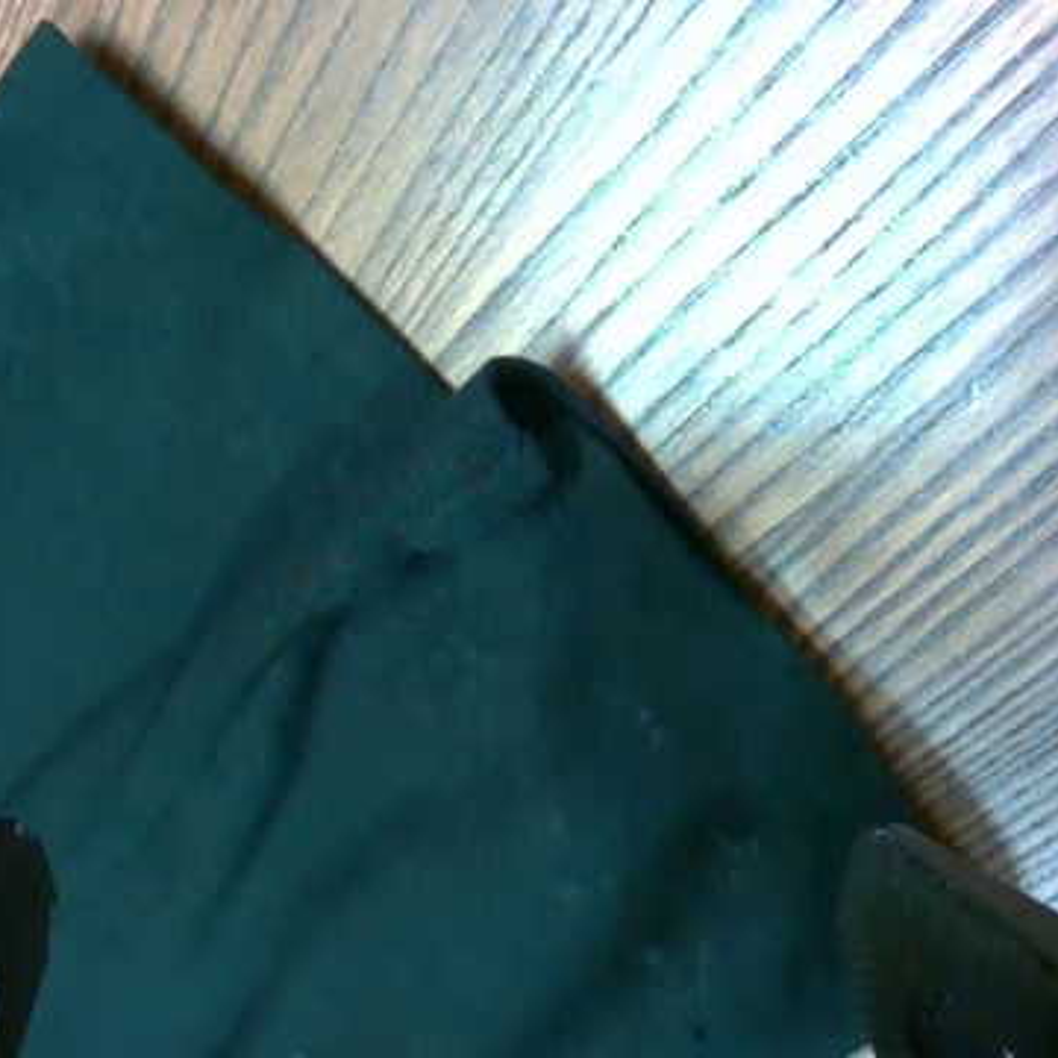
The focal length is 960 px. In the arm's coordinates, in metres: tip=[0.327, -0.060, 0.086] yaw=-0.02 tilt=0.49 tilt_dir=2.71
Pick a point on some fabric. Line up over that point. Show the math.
Fabric: pixel (271, 615)
Spot straight below the gripper: (663, 611)
Error right in the image ≈ -0.088 m
Error up in the image ≈ -0.015 m
Image right, in the arm's axes = (cos(yaw), sin(yaw)) = (cos(-0.02), sin(-0.02)) = (1.000, -0.020)
Image up, in the arm's axes = (-sin(yaw), cos(yaw)) = (0.020, 1.000)
Move = error right × image right + error up × image up = -0.088 × (1.000, -0.020) + (-0.015) × (0.020, 1.000) = (-0.088, -0.013) m
Target = tip + move = (0.327, -0.060) + (-0.088, -0.013) = (0.239, -0.073) m
Distance to move = √((-0.088)² + (-0.013)²) = 0.089 m
Lined up before moving (within 0.02 m)? 0.089 ≥ 0.02, so no
